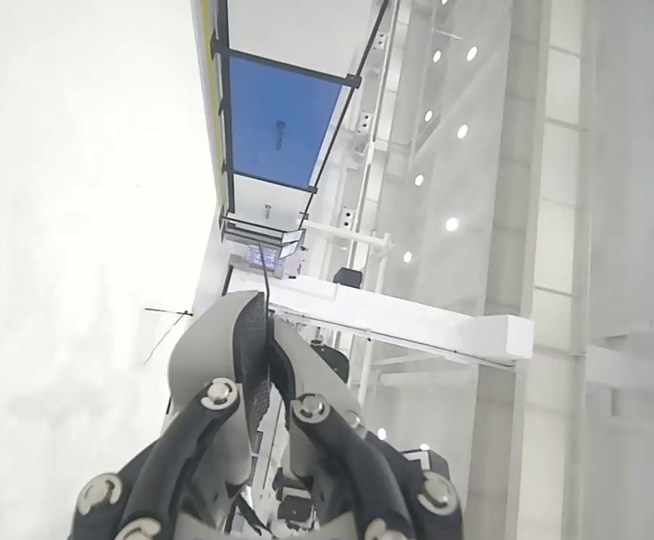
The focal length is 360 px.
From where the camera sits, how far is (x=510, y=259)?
6084 mm

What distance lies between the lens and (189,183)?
51.3cm

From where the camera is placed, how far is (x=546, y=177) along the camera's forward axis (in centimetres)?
584.9

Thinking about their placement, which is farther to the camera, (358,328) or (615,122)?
(615,122)

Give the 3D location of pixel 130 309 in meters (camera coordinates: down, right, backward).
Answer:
(0.046, -0.236, -0.367)

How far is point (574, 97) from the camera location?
6.10m

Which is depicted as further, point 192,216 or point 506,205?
point 506,205

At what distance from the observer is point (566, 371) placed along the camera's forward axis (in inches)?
195.77

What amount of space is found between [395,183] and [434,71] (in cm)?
242.9

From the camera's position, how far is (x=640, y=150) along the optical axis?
5.36 meters

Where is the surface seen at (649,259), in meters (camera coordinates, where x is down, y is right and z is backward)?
(-0.077, 3.909, -4.906)

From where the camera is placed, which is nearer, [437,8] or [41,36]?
[41,36]

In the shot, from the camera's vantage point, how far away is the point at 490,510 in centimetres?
447.4

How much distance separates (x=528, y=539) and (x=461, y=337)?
2.54 meters

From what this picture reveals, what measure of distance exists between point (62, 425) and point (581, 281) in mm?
6611

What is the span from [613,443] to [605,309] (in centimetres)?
184.5

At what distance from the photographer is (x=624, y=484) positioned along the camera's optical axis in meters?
3.81

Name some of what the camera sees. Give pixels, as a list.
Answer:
- thin black zip tie [267, 280]
